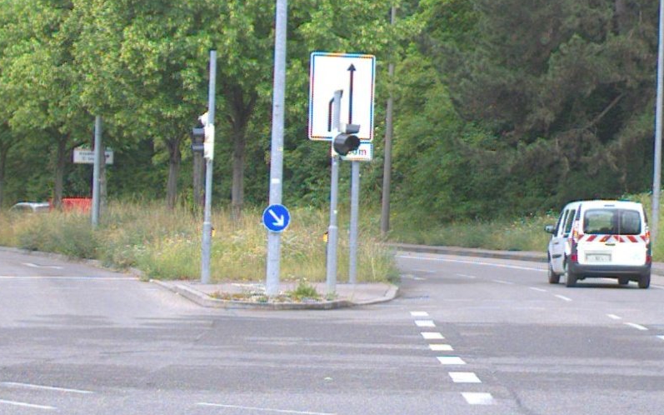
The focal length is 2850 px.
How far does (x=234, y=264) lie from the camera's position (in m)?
52.4

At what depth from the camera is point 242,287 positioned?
4633 centimetres

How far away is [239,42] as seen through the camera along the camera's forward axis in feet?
201

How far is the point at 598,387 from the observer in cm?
2506

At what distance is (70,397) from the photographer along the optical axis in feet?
73.1

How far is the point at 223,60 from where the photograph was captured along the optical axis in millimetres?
61128

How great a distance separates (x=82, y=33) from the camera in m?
77.3

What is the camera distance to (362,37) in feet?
203
